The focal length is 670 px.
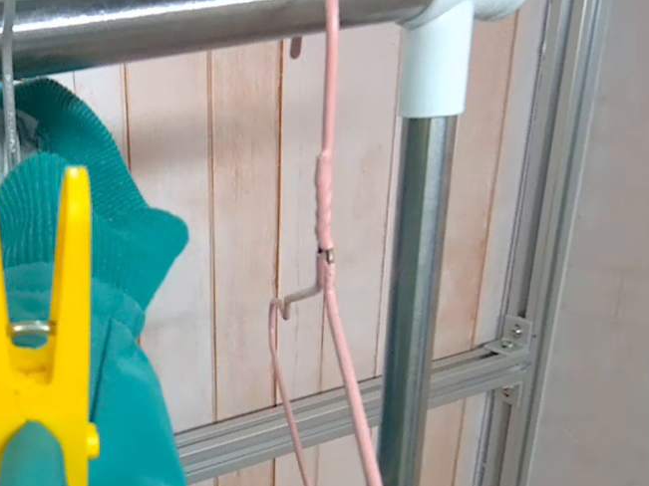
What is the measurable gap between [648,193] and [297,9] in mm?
580

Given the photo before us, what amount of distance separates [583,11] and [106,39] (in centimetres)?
62.5

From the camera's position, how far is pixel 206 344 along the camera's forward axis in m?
0.594

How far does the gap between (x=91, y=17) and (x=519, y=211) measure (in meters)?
0.655

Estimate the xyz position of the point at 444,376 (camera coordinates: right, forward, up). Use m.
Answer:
(0.105, 0.736, -0.126)

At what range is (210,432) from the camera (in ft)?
1.925

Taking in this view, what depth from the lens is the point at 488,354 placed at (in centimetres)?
78.9

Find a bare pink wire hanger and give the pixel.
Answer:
(324, 199)

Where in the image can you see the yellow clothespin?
[27, 344]

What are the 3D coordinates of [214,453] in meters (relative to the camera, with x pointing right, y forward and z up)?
(-0.092, 0.579, -0.171)

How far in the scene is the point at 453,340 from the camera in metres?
0.781

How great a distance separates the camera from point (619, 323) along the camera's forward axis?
30.23 inches

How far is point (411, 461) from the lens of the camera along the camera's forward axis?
332mm

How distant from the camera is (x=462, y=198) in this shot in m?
0.743

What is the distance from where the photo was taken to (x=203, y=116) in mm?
553

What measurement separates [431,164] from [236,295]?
33.5 cm
